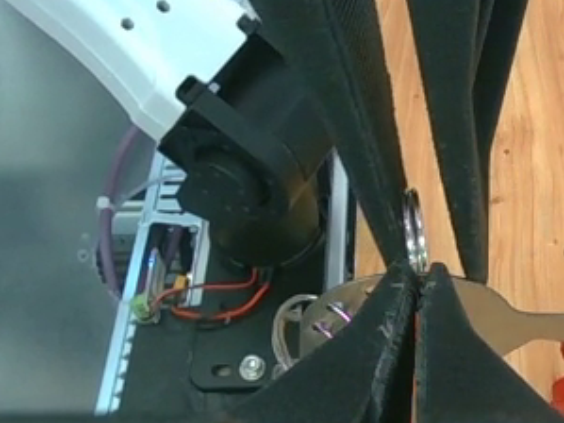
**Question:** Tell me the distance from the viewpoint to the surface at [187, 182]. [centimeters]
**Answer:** 41

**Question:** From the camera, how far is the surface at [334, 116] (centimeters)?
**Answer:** 14

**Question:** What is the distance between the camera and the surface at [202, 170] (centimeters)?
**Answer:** 40

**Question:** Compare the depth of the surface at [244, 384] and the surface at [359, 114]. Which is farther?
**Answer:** surface at [244, 384]

